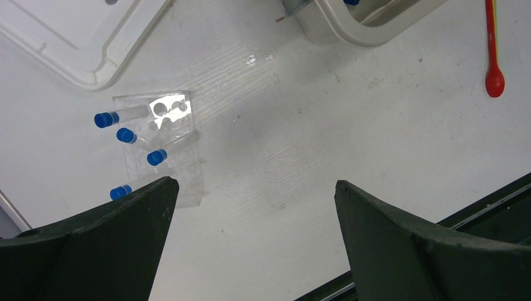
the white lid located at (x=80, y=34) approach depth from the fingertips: 21cm
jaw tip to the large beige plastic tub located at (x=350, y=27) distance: 13cm
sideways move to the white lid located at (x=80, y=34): Left: 20cm
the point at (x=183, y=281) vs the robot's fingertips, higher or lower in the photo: Lower
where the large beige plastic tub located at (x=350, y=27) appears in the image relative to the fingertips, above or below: Above
